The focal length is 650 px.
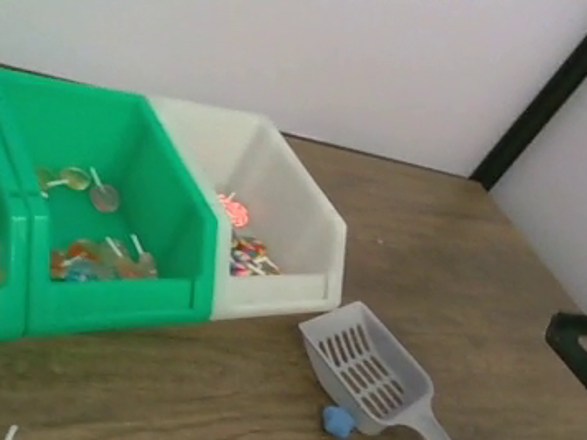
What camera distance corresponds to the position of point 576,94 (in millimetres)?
912

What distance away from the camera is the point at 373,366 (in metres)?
0.516

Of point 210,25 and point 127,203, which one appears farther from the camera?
point 210,25

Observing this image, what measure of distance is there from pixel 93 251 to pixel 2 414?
0.449 ft

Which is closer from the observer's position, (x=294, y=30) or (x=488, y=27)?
(x=294, y=30)

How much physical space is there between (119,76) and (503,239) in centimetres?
52.2

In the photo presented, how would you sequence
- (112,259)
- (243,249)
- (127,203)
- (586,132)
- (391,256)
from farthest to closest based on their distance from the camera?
(586,132) > (391,256) > (243,249) > (127,203) > (112,259)

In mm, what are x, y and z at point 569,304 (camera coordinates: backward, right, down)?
(-800, 348, 106)

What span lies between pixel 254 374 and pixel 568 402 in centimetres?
35.4

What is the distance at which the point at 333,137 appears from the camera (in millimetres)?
846

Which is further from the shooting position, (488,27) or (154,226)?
(488,27)

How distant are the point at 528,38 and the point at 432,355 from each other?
1.615 ft

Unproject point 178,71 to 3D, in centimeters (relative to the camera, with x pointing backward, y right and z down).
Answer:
(-69.3, -12.1, -15.7)

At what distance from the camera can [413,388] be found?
50.6cm

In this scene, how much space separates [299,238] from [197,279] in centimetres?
13.3

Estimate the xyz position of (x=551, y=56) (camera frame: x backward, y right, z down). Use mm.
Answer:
(-894, 358, -226)

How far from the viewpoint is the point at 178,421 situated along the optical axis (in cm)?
39.0

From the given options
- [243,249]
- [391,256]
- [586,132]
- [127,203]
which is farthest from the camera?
[586,132]

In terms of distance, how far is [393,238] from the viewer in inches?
27.69

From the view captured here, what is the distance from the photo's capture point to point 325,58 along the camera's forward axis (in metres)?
0.751

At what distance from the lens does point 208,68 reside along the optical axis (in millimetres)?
704

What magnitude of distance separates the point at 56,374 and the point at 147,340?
0.068 meters

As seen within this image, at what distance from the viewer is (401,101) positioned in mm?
848
